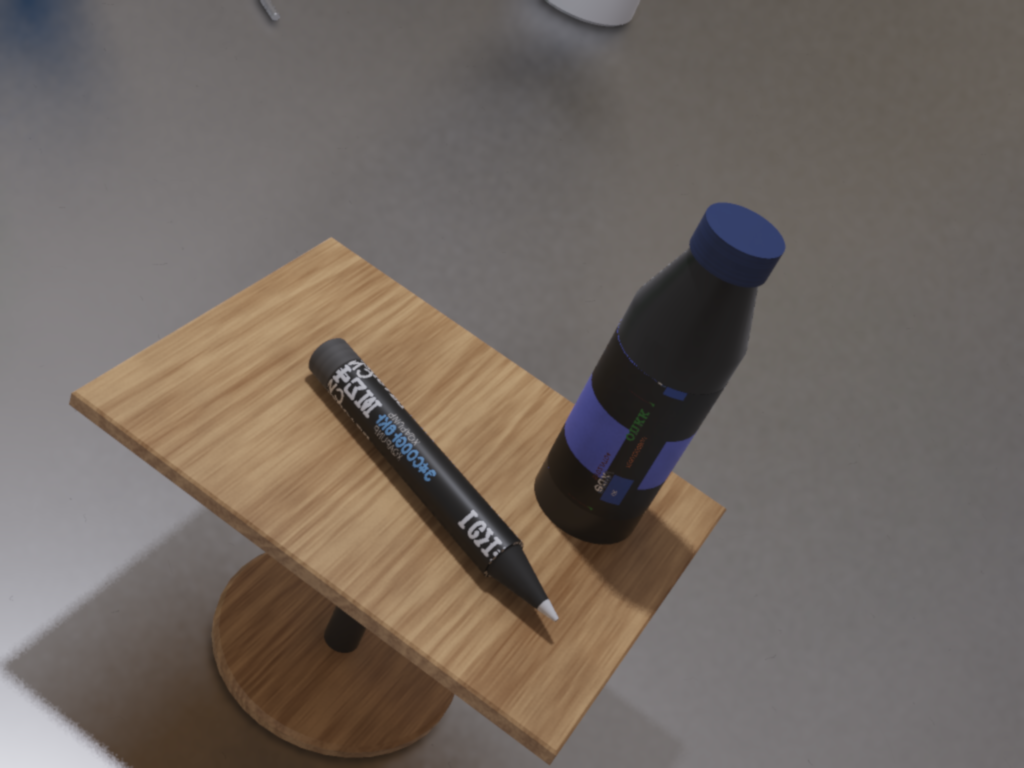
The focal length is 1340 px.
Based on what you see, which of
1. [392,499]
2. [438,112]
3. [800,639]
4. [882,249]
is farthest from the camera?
[882,249]

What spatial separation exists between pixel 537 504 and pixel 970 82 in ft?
3.698

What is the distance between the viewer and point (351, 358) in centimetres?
52.4

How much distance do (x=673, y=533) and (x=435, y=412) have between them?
0.359 feet

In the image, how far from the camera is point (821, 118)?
4.094 feet

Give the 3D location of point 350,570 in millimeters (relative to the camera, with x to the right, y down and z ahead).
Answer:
(-57, 66, 470)

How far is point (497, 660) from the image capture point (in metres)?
0.465

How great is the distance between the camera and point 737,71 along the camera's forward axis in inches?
49.48

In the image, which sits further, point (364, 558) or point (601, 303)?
point (601, 303)

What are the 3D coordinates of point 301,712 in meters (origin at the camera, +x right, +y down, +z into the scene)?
(-0.089, 0.139, 0.566)

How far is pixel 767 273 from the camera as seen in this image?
454 mm

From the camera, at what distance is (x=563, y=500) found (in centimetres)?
51.8

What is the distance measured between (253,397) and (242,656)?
0.128 metres

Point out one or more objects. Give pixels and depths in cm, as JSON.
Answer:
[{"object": "bottle", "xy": [658, 378], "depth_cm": 47.2}]

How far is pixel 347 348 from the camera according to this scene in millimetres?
529

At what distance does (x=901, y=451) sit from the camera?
2.921 feet

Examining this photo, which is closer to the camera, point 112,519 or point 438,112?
point 112,519

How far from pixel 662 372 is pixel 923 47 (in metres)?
1.167
